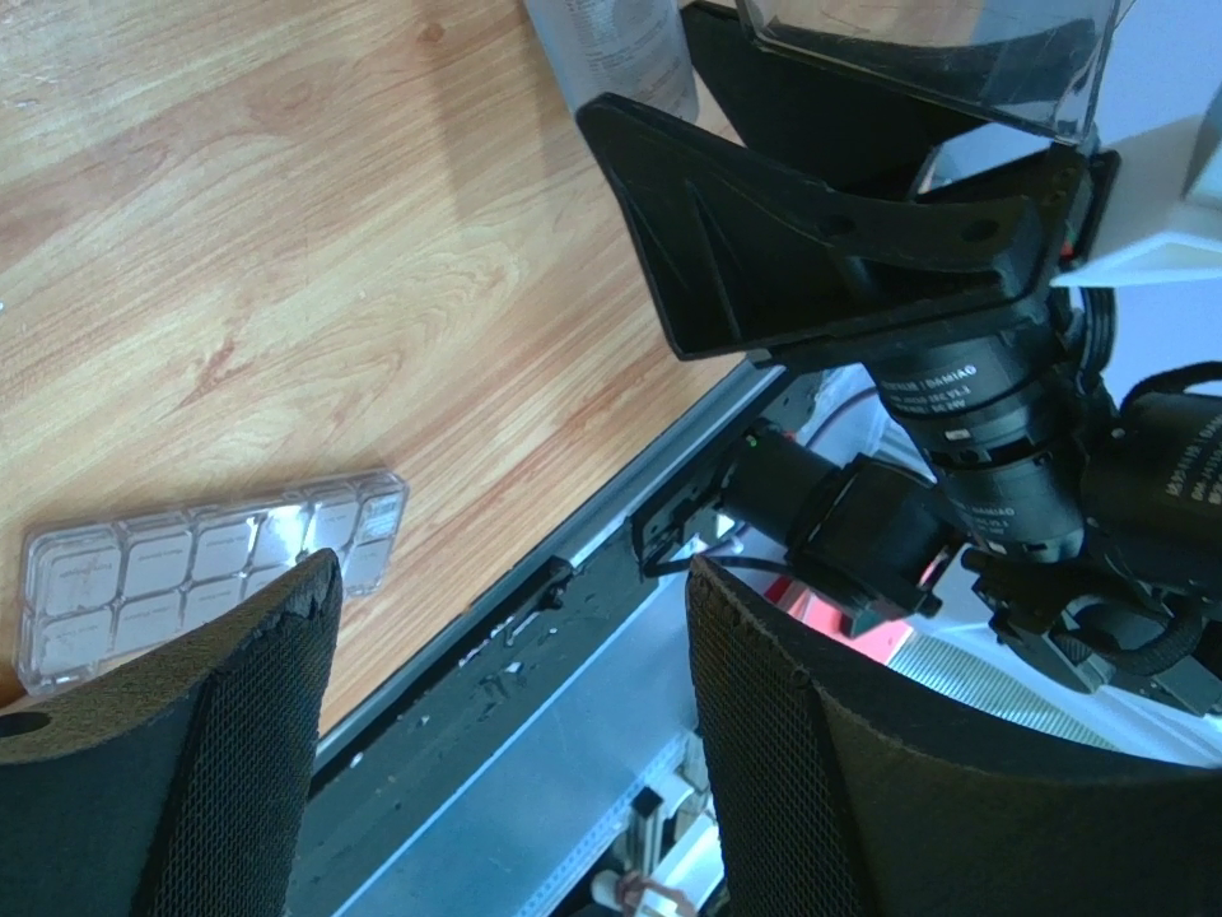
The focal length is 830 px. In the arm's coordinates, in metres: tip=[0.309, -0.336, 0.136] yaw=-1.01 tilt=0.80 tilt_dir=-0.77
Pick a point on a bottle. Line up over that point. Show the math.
Bottle: at (614, 40)
Where the gripper would land: (178, 319)
Gap right in the picture ~ 0.133 m
Gap up in the picture ~ 0.051 m
Picture right, in the arm's axes = (cos(yaw), sin(yaw)) = (cos(-1.01), sin(-1.01)) = (0.532, -0.847)
Picture up, in the arm's axes = (-sin(yaw), cos(yaw)) = (0.847, 0.532)
Move = gap right * picture right + gap up * picture up = 0.133 * (0.532, -0.847) + 0.051 * (0.847, 0.532) = (0.114, -0.086) m
New position = tip + move = (0.309, -0.336) + (0.114, -0.086) = (0.423, -0.422) m
Length of the move = sqrt(0.114**2 + (-0.086)**2) = 0.143 m
Already lined up (within 0.02 m)? 0.143 >= 0.02, so no
